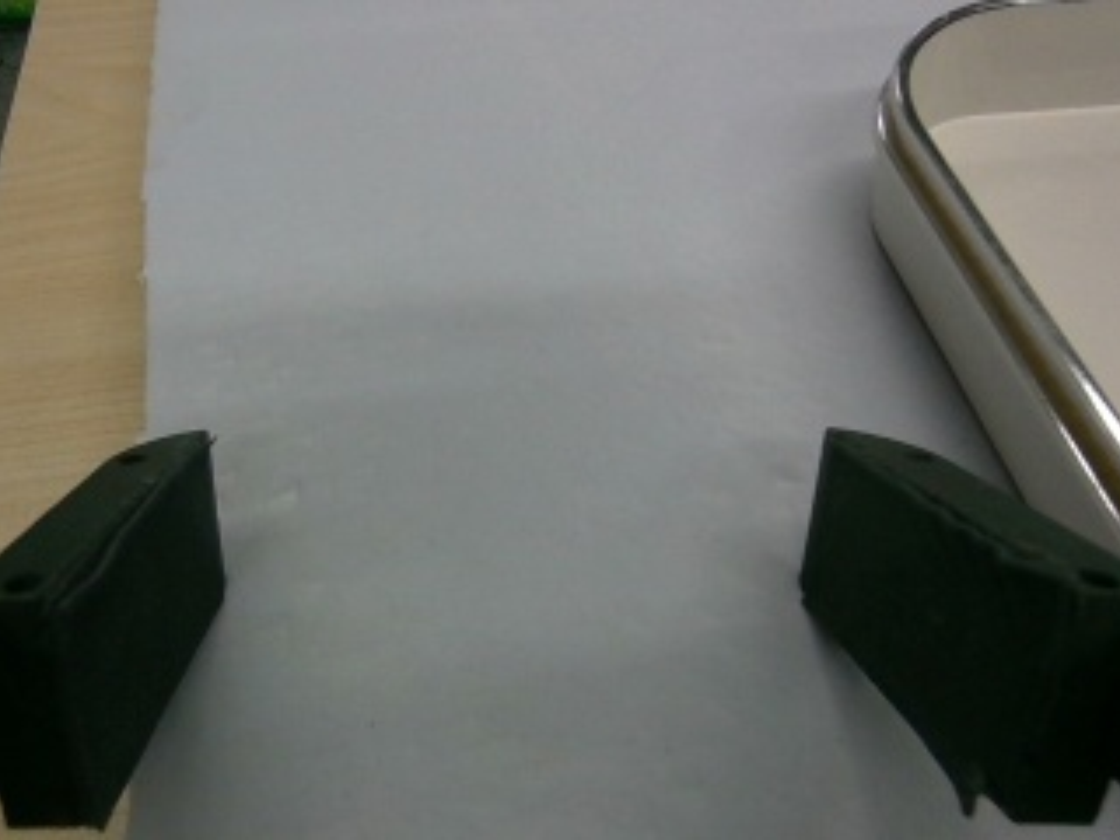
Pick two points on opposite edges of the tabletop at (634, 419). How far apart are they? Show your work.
True span ≈ 13.1 cm
Endpoints: (148, 419), (971, 419)
Span in the image = 971 - 148 = 823 px
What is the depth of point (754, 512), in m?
0.112
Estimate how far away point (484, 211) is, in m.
0.144
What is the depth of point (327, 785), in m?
0.094
